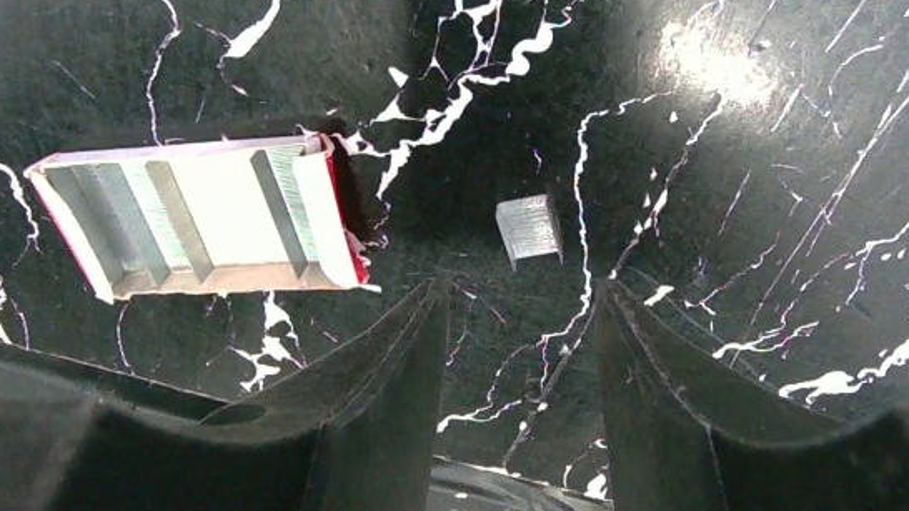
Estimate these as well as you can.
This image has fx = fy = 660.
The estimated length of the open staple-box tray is 72 mm.
